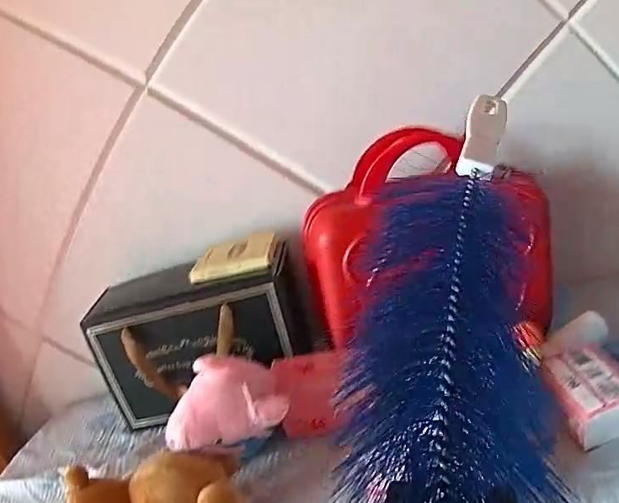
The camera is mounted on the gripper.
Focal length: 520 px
- Okay, the spot at pixel [209, 158] versus the spot at pixel [405, 299]: which one's closer to the camera?
- The spot at pixel [405, 299]
- What is the distance between the camera and the spot at pixel [412, 292]?
- 0.143 m
- What is the distance between the camera and the spot at pixel [220, 42]?
- 0.640 m
- Of the spot at pixel [60, 270] and the spot at pixel [241, 390], which has the smaller depth?
- The spot at pixel [241, 390]
- I'm checking: the spot at pixel [250, 156] further than 0.9 m from the camera?
- No
